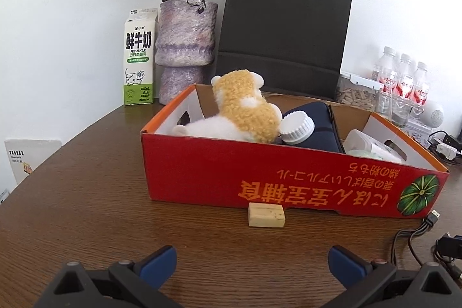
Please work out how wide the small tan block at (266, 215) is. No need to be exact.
1 inch.
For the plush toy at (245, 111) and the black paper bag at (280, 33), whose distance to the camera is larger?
The black paper bag.
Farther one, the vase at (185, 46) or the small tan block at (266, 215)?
The vase.
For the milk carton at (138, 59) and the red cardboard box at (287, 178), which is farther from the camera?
The milk carton.
